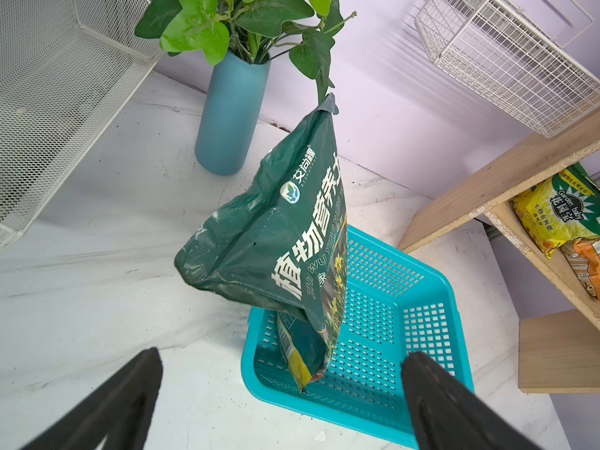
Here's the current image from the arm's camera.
The spot at (390,282) and the teal basket at (430,295) are 7 centimetres apart.
Between the spot at (21,336) and the spot at (120,238), the distance is 14 centimetres.
Checking the spot at (390,282) against the spot at (46,340), the farther from the camera turns out to be the spot at (390,282).
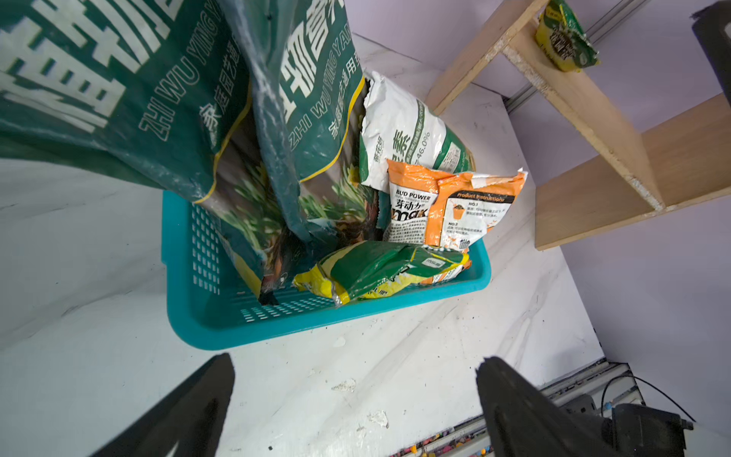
The spot at (129,361) and the teal basket at (276,328) are 15 centimetres apart.
Between the spot at (304,173) and the spot at (614,372), the distance is 76 centimetres.
Checking the teal basket at (276,328) against the spot at (614,372), the farther from the camera turns out to be the spot at (614,372).
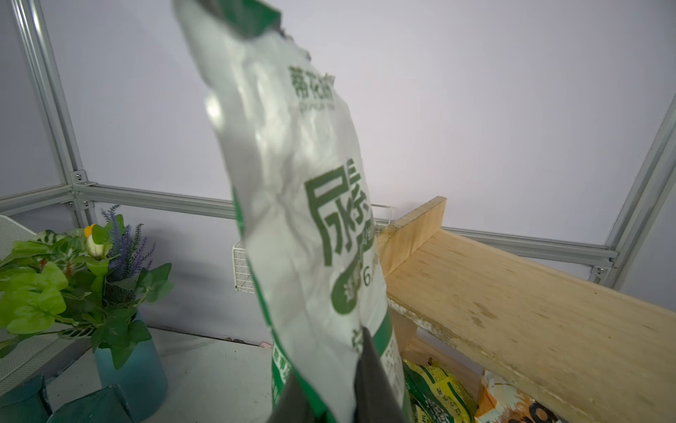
The spot at (66,71) and the light wooden shelf at (511,314) are 88 centimetres apart.
Between the spot at (144,159) and the spot at (398,394), the distance is 67 centimetres.
Checking the spot at (558,122) against the light wooden shelf at (511,314), the farther from the camera turns out to be the spot at (558,122).
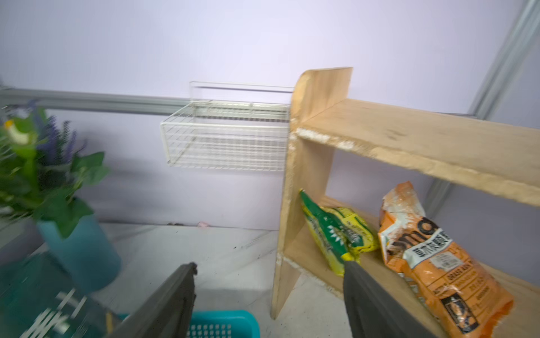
The spot at (70,199) and the orange bag at (432,263) are 58 centimetres apart.
Between the yellow-green fertilizer bag at (339,237) and the spot at (425,258), the distance is 14 centimetres.
Checking the spot at (215,29) against the yellow-green fertilizer bag at (339,237), the farther from the camera turns out to be the spot at (215,29).
